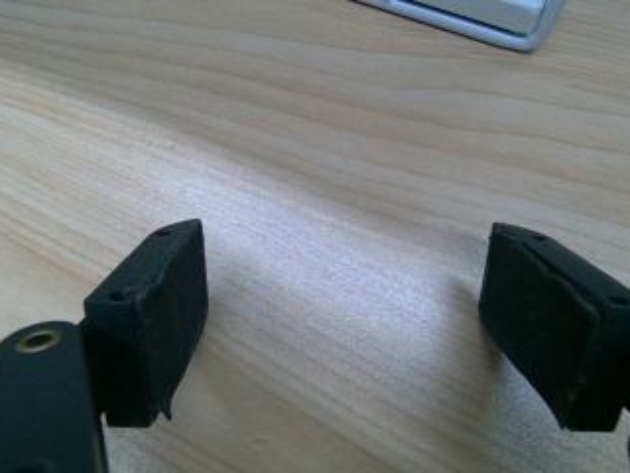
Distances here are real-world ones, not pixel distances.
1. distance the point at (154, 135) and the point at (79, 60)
5 cm.
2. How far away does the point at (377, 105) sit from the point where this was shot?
14 cm.
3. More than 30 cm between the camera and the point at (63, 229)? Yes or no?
No.
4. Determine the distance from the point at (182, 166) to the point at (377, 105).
6 cm.
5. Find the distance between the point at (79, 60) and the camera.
15 cm.
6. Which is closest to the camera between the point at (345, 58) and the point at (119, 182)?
The point at (119, 182).
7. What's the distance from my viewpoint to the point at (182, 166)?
13 cm.
